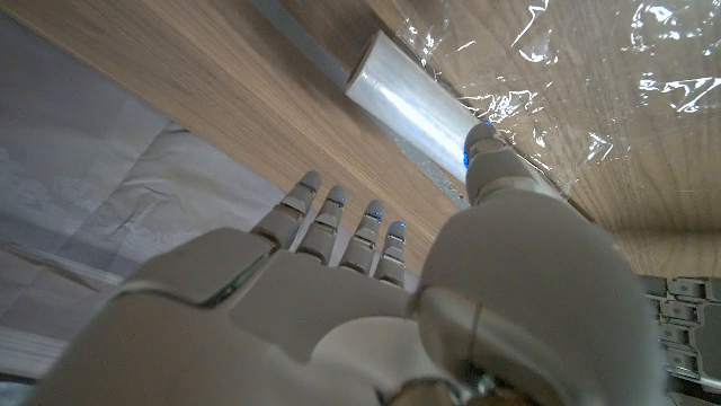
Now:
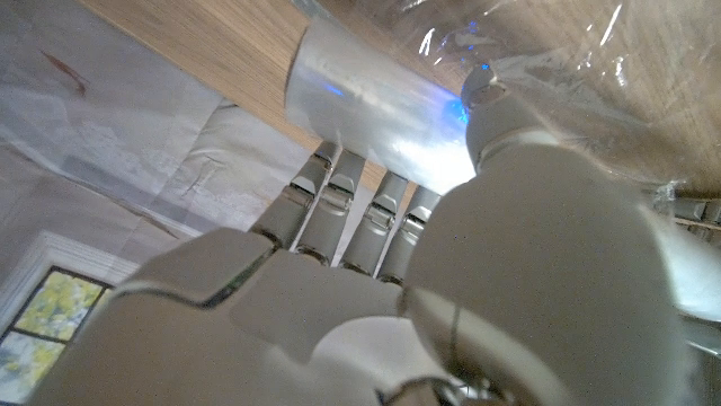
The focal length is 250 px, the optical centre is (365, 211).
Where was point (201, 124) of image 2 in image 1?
[139, 150]
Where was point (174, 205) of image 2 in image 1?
[95, 249]
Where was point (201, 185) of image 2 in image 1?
[136, 222]
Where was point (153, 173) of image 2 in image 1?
[67, 207]
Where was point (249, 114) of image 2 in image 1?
[202, 141]
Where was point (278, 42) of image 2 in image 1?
[257, 69]
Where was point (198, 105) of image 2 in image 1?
[139, 128]
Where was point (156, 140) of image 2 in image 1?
[75, 166]
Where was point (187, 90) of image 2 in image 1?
[124, 110]
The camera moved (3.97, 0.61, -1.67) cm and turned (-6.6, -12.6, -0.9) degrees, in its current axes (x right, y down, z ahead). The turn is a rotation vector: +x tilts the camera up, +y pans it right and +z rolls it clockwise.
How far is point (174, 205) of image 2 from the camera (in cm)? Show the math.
Same point in image 1: (95, 249)
Lens distortion: small
Corrected for the turn = (95, 249) rotated by (6.6, 12.6, 0.9) degrees = (194, 213)
Disparity in x = 194 - 174 = 20 px
Pixels from centre = 194 - 365 = -171 px
Depth = (focal length * move right - pixels from centre * move ahead) / disparity = (250 * 3.97 - (-171) * (-1.67)) / 20 = (992.5 - 285.57) / 20 = 706.93 / 20 = 35.3 cm
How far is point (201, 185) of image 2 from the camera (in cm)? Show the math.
Same point in image 1: (136, 222)
Lens distortion: small
Corrected for the turn = (136, 222) rotated by (6.6, 12.6, 0.9) degrees = (221, 191)
Disparity in x = 221 - 201 = 20 px
Pixels from centre = 221 - 365 = -144 px
Depth = (focal length * move right - pixels from centre * move ahead) / disparity = (250 * 3.97 - (-144) * (-1.67)) / 20 = (992.5 - 240.48) / 20 = 752.02 / 20 = 37.6 cm
